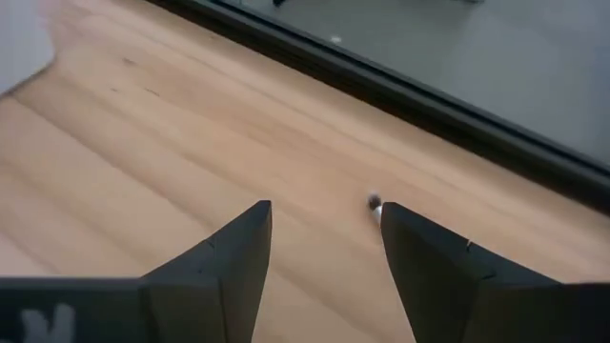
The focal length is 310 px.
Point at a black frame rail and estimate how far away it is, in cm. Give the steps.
Location: (549, 163)
Edge pixels: (378, 107), (393, 73)
Size in the image = √((393 − 378)² + (107 − 73)²) = 37 px
True size ≈ 2.4 cm
Depth = focal length × true size ÷ size in the image = 310 × 2.4 ÷ 37 = 20.1 cm
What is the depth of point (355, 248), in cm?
15.9
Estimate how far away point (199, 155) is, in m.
0.180
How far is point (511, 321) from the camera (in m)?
0.050
